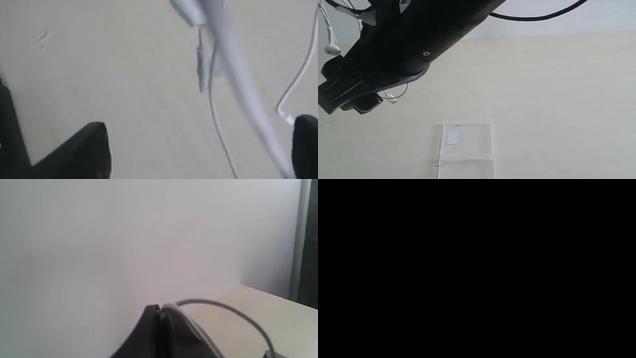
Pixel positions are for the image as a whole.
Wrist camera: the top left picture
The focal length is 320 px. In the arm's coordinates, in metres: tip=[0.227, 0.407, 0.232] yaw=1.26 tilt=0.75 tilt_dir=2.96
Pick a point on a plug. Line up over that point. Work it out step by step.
Plug: at (201, 69)
Spot straight below the gripper: (219, 169)
Error right in the image: about -0.021 m
Error up in the image: about 0.119 m
Image right, in the arm's axes = (cos(yaw), sin(yaw)) = (cos(1.26), sin(1.26)) = (0.306, 0.952)
Image up, in the arm's axes = (-sin(yaw), cos(yaw)) = (-0.952, 0.306)
Move = error right * image right + error up * image up = -0.021 * (0.306, 0.952) + 0.119 * (-0.952, 0.306) = (-0.120, 0.016) m
New position = tip + move = (0.227, 0.407) + (-0.120, 0.016) = (0.107, 0.423) m
Length of the move = sqrt((-0.120)^2 + 0.016^2) = 0.121 m
Lined up before moving (within 0.02 m)? 0.121 >= 0.02, so no
